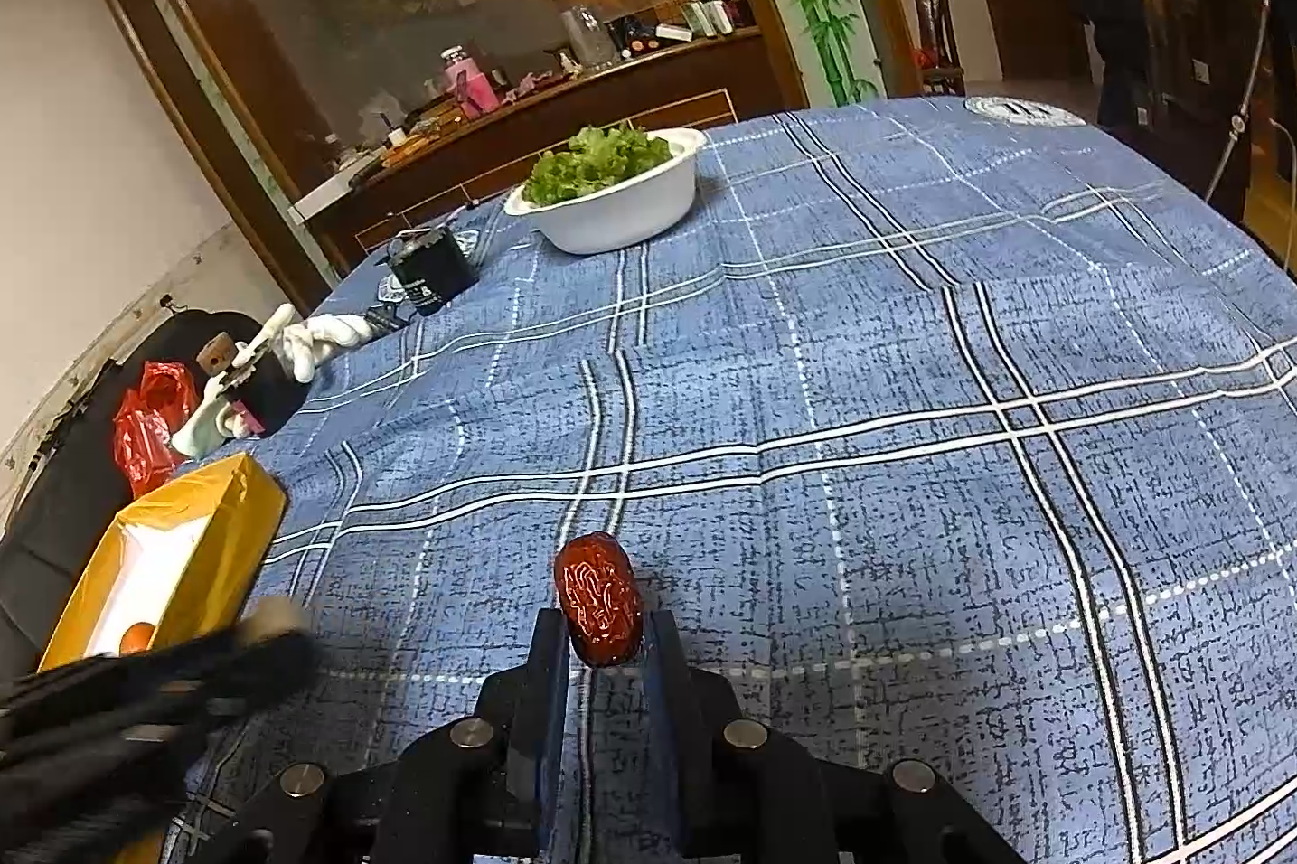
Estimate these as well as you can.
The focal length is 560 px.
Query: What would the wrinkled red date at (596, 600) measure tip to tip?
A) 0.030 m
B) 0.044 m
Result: A
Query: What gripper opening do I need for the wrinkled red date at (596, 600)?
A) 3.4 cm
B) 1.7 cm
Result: B
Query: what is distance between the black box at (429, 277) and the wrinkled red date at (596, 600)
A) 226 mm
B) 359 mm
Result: B
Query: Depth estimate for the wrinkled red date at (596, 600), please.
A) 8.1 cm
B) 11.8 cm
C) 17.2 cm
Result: B
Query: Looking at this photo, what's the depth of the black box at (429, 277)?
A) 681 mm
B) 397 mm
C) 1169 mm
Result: B
